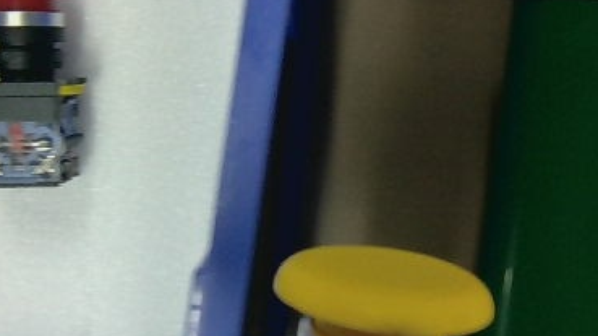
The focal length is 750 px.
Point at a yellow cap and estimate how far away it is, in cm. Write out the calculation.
Position in the image: (388, 299)
Edges: (275, 289), (493, 309)
Size in pixels = √((493 − 275)² + (309 − 289)²) = 219 px
Actual size ≈ 4.3 cm
Distance = focal length × actual size ÷ size in pixels = 750 × 4.3 ÷ 219 = 14.7 cm
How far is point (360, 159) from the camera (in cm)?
33.9
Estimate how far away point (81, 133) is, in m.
0.303
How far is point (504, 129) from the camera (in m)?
0.276
